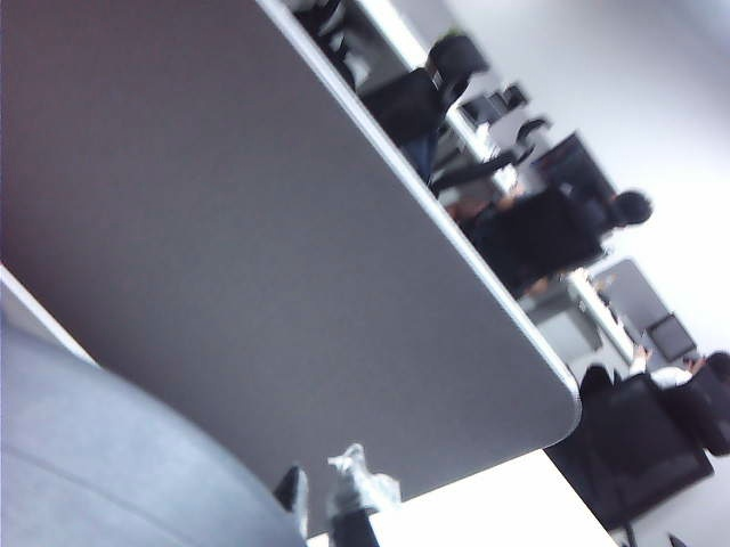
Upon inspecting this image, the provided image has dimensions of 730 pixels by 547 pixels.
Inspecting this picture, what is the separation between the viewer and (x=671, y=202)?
3508 millimetres

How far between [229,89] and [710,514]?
11.742 feet

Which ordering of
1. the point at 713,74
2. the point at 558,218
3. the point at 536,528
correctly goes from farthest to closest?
the point at 713,74 → the point at 558,218 → the point at 536,528

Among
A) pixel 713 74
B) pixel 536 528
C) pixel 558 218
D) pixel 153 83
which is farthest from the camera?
pixel 713 74

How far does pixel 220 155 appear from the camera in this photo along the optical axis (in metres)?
0.340

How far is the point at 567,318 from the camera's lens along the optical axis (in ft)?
12.246

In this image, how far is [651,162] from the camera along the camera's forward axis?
3543 millimetres

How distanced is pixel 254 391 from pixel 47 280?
7.33 inches

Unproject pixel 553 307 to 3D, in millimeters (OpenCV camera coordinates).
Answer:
(1327, 257, 3788)

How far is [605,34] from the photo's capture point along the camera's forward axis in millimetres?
3620

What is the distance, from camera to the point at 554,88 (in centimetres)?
377.1

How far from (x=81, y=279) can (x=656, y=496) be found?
90.56 inches

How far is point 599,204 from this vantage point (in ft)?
8.663

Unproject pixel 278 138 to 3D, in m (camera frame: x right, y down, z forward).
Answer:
(-0.059, -0.084, 0.328)

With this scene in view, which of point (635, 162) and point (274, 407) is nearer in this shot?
point (274, 407)

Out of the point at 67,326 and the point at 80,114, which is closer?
the point at 80,114

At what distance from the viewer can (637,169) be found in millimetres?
3582

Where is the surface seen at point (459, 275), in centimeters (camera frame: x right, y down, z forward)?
(5.6, 0.2, 33.3)

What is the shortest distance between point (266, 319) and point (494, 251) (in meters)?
2.753

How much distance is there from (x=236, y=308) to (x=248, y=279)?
0.026 metres

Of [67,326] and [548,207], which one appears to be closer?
[67,326]

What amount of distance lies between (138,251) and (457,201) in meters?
3.118

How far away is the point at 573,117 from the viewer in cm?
373.4
